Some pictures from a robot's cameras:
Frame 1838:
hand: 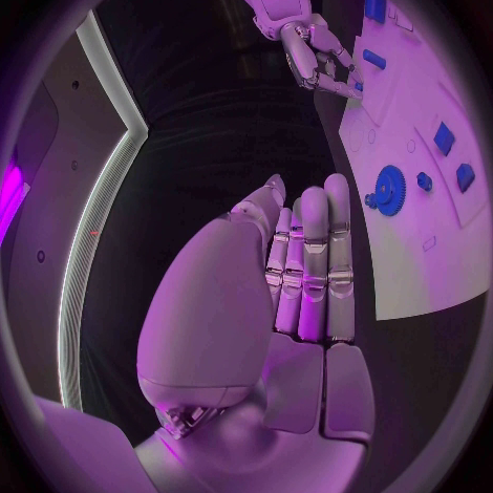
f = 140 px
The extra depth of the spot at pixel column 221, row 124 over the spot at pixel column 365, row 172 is 76.3 cm.
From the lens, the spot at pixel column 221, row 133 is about 94.1 cm away.
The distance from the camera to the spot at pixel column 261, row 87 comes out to 83.4 cm.
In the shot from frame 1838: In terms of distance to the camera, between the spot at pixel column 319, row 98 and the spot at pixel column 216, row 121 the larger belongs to the spot at pixel column 216, row 121.
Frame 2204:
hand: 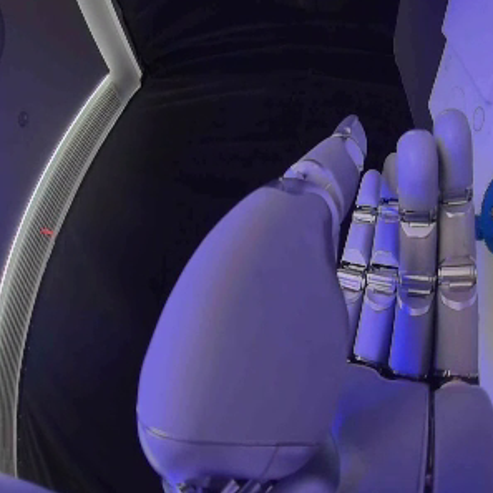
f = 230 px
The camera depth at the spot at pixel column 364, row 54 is 87.0 cm.
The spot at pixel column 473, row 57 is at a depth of 11.4 cm.
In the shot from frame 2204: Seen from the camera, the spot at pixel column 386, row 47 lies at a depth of 77.3 cm.
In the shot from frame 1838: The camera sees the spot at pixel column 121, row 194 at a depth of 96.5 cm.
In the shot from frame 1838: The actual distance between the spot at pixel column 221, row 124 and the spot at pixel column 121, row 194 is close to 100.3 cm.
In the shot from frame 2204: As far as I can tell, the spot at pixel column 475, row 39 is 10.4 cm from the camera.
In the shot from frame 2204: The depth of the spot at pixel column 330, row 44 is 89.5 cm.
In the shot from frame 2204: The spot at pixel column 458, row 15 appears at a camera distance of 12.1 cm.
